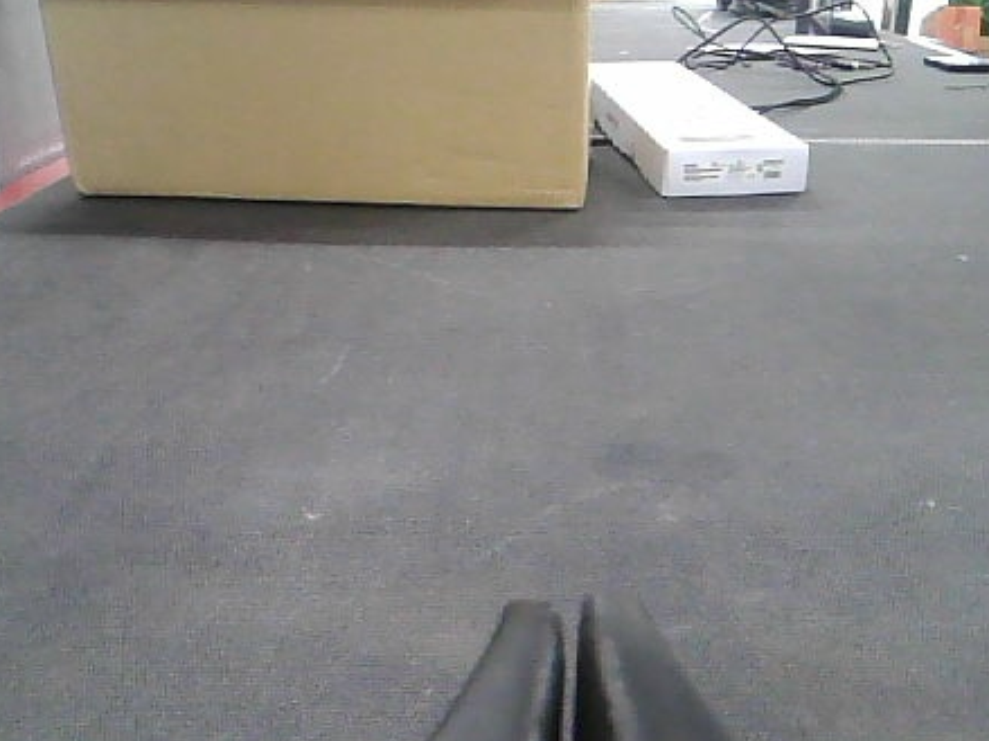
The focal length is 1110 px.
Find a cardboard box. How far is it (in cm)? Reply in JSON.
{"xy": [321, 61], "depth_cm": 94.1}
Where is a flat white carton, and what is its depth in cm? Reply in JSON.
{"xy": [697, 127], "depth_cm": 112.2}
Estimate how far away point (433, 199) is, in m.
0.990
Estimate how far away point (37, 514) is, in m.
0.490
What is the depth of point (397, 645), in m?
0.406
